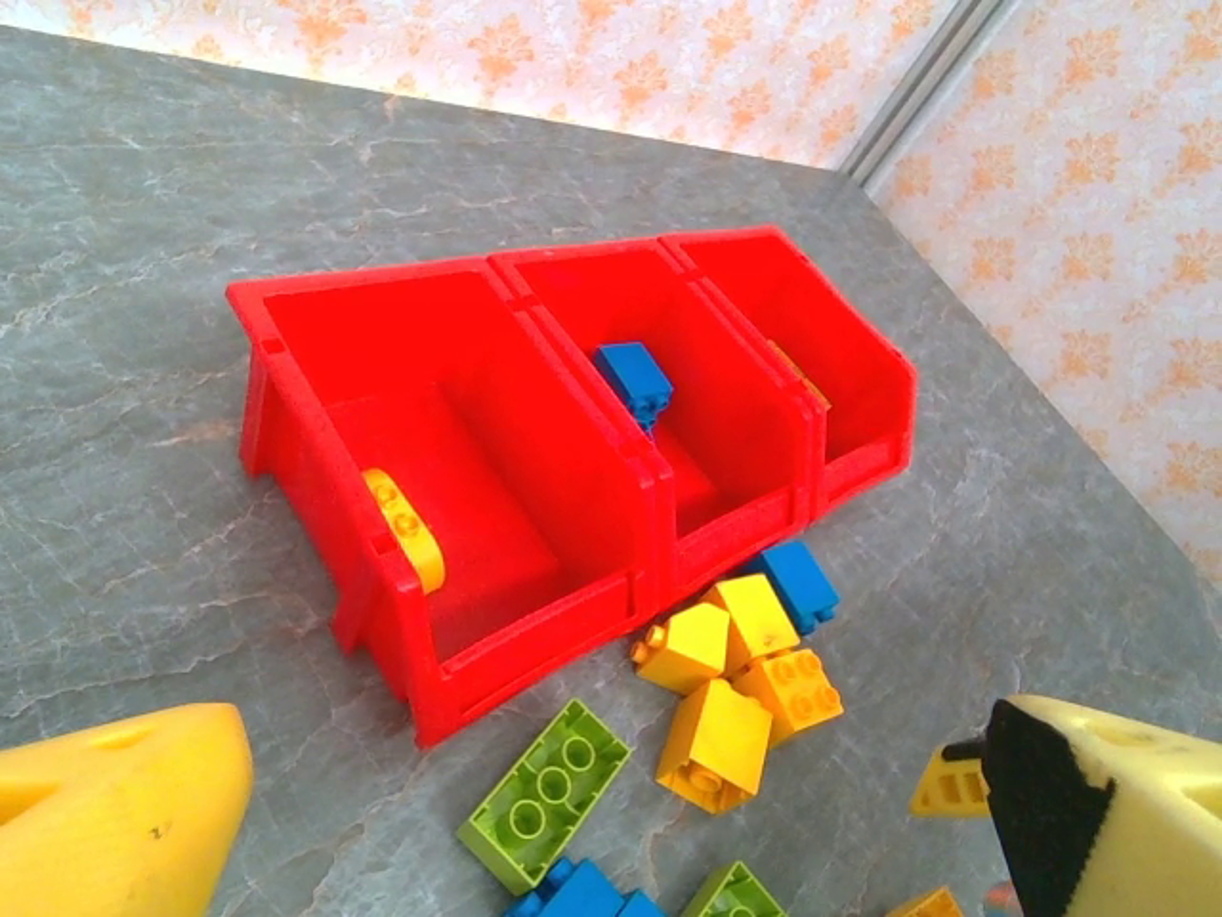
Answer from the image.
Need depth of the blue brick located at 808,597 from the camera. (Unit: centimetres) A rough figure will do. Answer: roughly 37 cm
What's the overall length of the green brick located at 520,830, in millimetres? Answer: roughly 66 mm
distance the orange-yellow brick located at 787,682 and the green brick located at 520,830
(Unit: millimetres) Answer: roughly 129 mm
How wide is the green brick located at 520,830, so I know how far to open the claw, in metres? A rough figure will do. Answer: roughly 0.03 m
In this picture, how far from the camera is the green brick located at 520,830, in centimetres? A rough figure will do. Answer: roughly 27 cm
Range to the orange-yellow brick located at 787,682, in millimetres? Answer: roughly 325 mm
